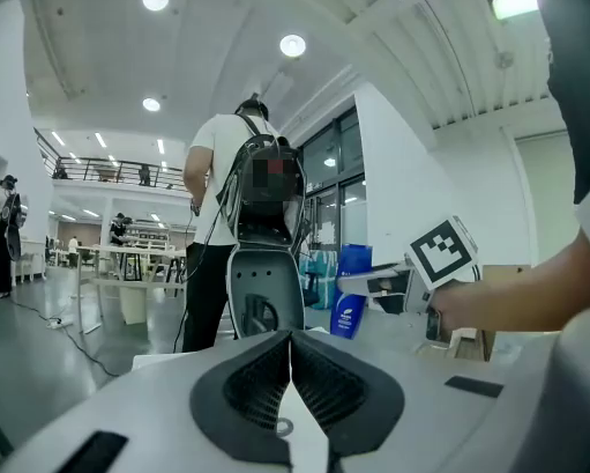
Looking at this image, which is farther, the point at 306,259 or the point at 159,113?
the point at 159,113

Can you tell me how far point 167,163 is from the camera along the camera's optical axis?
5.268 metres

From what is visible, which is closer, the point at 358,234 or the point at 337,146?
the point at 358,234

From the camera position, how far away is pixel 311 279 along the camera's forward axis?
162.4cm

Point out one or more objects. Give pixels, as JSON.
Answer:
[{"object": "person", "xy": [218, 183]}]

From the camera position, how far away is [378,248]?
2.734 meters

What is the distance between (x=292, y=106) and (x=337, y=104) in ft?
4.917

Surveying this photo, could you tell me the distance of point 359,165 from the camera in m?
3.432

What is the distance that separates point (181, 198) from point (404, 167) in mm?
5847

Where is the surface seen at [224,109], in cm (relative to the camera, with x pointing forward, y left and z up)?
(464.8, 218.1, 408.0)

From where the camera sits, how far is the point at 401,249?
2413 millimetres

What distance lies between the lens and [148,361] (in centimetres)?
27.5

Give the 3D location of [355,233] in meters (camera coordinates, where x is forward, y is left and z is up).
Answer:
(3.530, -1.246, 0.078)

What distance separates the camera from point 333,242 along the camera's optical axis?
390.7 centimetres

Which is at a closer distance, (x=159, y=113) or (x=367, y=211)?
(x=367, y=211)

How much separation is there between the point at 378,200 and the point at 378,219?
1.038ft

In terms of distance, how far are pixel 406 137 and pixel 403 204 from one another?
1.118m

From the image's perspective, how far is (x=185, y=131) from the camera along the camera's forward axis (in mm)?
4968
